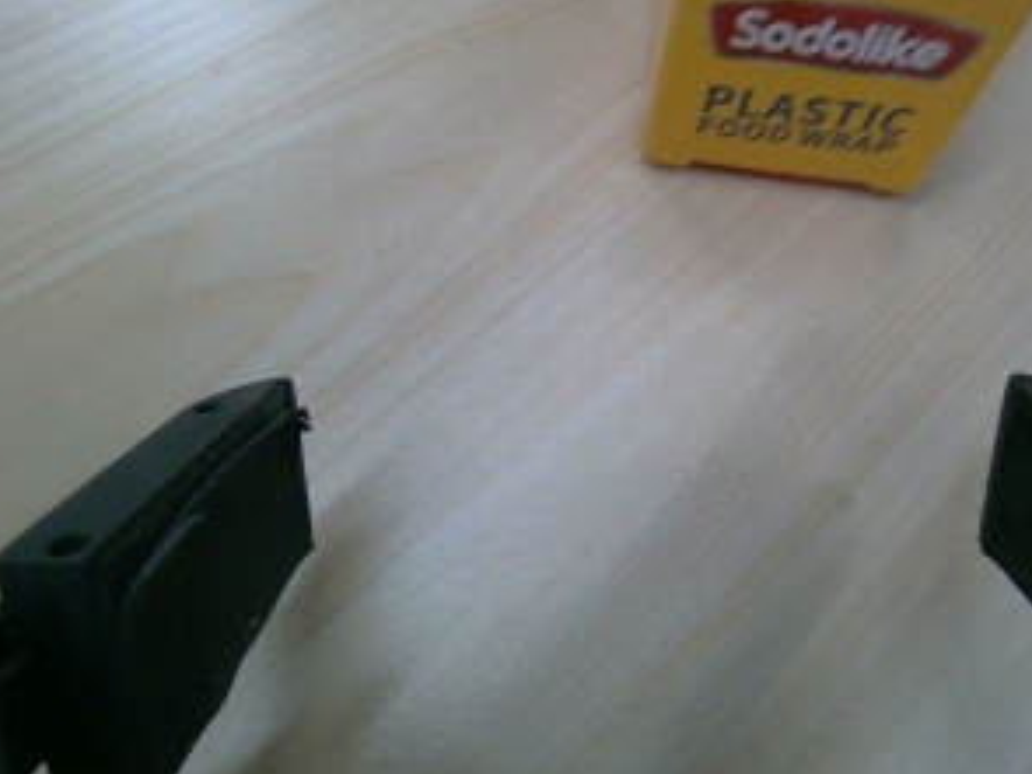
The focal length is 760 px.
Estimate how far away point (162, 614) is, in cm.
6.3
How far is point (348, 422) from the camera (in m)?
0.124
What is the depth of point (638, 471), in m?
0.124
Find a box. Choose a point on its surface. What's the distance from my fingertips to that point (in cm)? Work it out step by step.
Where the fingertips would meet: at (635, 411), depth ≈ 11.4 cm
Box: at (834, 40), depth ≈ 12.1 cm
Ahead = object depth - fingertip depth = 12.1 - 11.4 = 0.7 cm
Right of the fingertips ≈ 3.3 cm
Down from the fingertips ≈ -5.9 cm
Total distance = √(ahead² + right² + down²) = √(0.7² + 3.3² + (-5.9)²) = 6.8 cm
